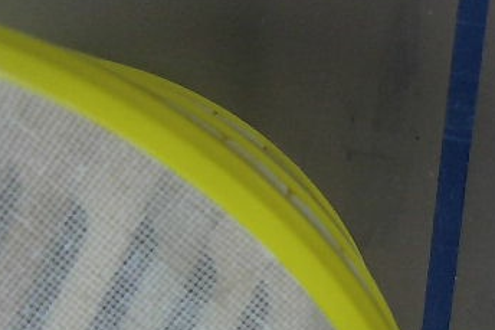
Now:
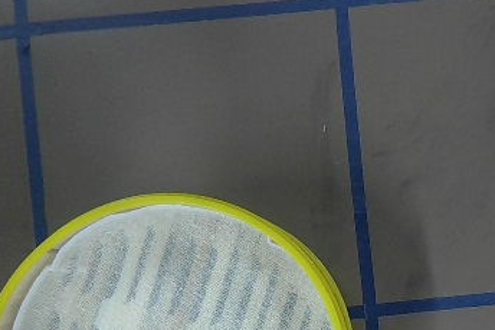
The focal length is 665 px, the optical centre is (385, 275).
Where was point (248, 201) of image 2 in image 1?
[203, 60]
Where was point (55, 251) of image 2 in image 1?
out of view
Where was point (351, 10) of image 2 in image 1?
out of view
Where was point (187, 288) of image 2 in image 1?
out of view
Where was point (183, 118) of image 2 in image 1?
out of view
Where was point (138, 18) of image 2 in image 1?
out of view
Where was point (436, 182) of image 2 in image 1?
out of view
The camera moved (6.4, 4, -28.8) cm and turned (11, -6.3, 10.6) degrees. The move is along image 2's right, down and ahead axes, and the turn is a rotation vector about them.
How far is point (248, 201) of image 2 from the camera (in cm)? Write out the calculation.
Match in image 1: (203, 60)
Lens distortion: small
With the camera's turn undone = (203, 60) rotated by (-11, 6.3, -10.6) degrees = (262, 225)
Parallax in y = 225 - 201 = 24 px
Pixels from centre = 225 - 275 = -50 px
Depth = (focal length * move down - pixels from centre * move ahead) / parallax = (665 * 4 - (-50) * (-28.8)) / 24 = (2660 - 1440) / 24 = 1220 / 24 = 50.8 cm
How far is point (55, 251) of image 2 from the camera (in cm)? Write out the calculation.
Match in image 1: out of view, so can't triangulate
Depth ≈ 39.6 cm
